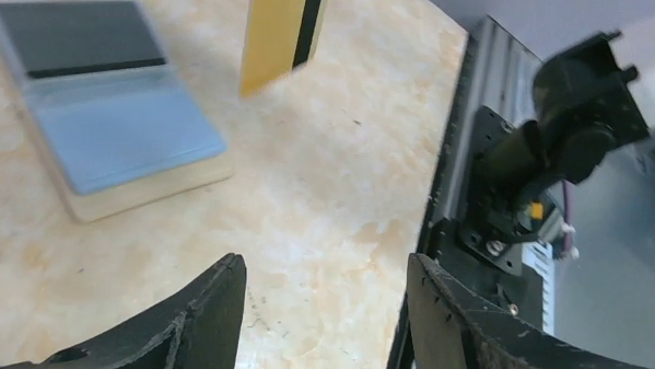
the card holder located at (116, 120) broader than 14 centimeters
No.
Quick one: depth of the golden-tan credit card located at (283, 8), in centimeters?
16.4 centimeters.
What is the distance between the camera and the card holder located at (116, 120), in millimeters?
281 millimeters.
